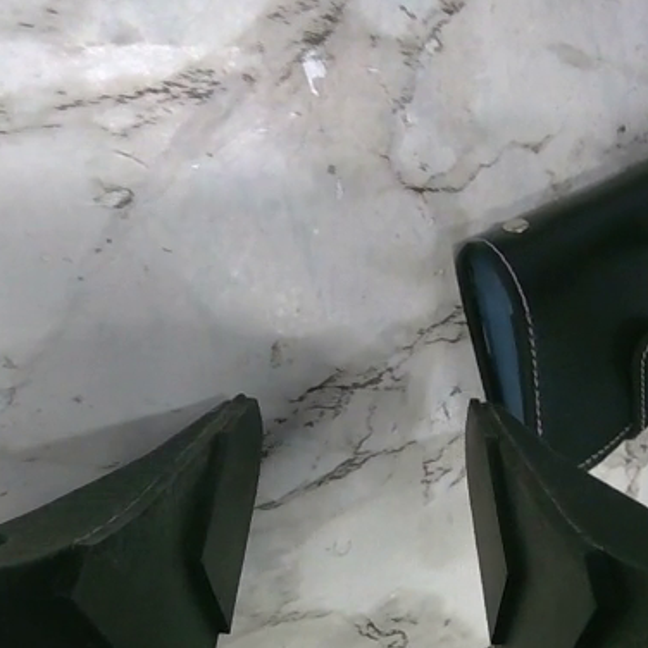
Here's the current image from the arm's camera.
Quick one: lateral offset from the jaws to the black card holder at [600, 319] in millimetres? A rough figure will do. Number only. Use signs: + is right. 65
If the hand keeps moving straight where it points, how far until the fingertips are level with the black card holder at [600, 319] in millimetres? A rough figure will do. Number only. 42
